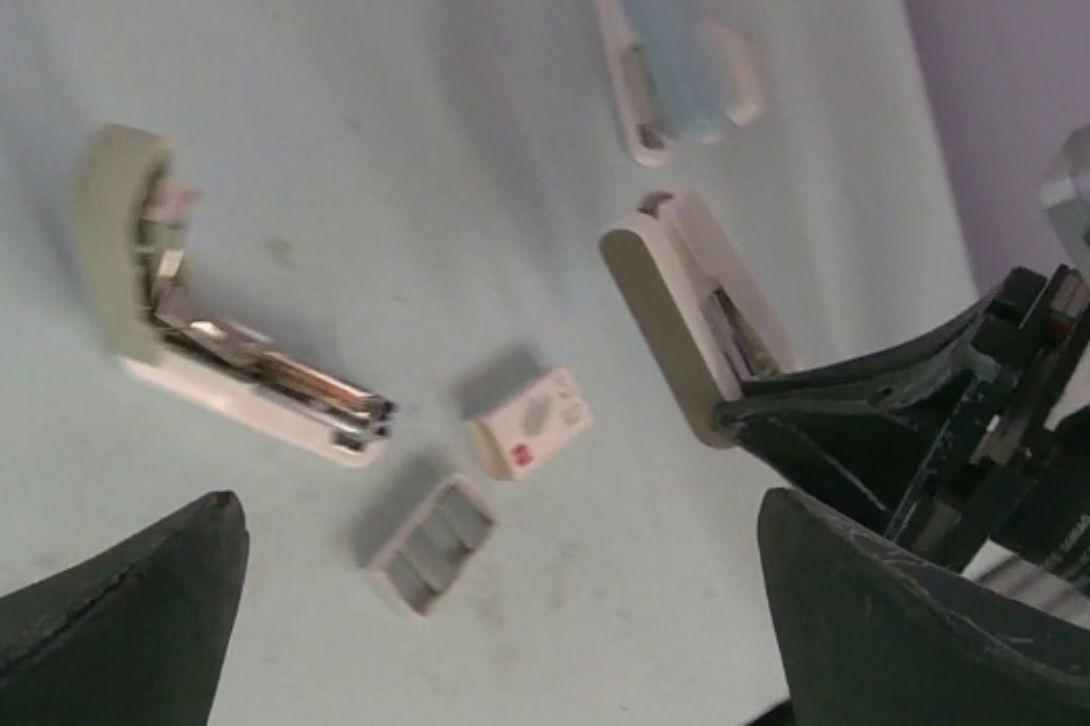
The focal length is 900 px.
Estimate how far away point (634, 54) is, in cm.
48.0
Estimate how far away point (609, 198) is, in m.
0.472
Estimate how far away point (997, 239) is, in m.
0.775
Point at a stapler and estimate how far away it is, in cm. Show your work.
Pixel: (694, 299)
Edge pixels: (644, 200), (742, 390)
Size in pixels = √((742 − 644)² + (390 − 200)²) = 214 px
Real size ≈ 8.5 cm
Depth = focal length × real size ÷ size in pixels = 900 × 8.5 ÷ 214 = 35.7 cm
